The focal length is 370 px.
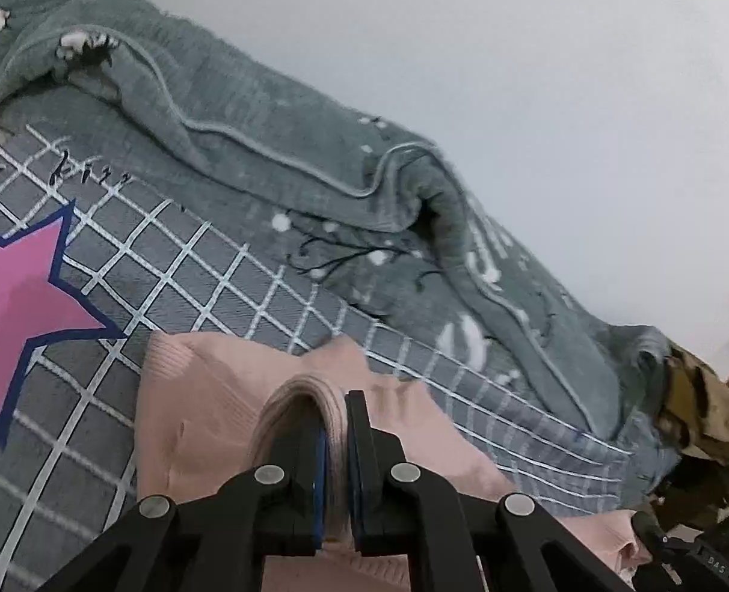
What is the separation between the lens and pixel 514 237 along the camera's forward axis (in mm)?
809

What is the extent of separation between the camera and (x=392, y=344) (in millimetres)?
420

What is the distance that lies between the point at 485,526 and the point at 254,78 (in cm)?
49.5

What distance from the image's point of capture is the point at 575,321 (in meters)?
0.695

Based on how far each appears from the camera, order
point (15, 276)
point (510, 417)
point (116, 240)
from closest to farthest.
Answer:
point (15, 276) → point (116, 240) → point (510, 417)

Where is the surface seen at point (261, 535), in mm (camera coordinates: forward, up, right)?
(62, -49, -20)

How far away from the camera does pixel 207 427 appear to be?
0.634 ft

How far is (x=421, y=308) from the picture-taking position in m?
0.428

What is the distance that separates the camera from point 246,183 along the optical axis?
349mm

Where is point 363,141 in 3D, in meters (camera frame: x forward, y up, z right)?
(0.445, 0.197, 0.002)

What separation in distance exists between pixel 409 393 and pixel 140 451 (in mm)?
272

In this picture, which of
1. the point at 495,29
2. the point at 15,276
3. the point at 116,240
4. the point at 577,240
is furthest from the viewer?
the point at 577,240

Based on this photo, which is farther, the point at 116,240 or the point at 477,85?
the point at 477,85

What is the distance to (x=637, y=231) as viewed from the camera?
0.792 m

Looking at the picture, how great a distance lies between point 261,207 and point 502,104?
606 mm

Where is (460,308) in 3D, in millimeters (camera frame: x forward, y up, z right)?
(457, -15, 121)

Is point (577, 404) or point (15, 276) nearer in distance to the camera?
point (15, 276)

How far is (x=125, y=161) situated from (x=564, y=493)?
0.738 m

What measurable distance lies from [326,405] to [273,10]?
2.692 feet

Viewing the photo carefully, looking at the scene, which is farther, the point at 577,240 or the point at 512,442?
the point at 577,240

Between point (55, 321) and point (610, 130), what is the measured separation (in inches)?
40.62

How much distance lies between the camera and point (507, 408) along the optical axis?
47.0 centimetres

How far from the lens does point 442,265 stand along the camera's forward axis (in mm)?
455
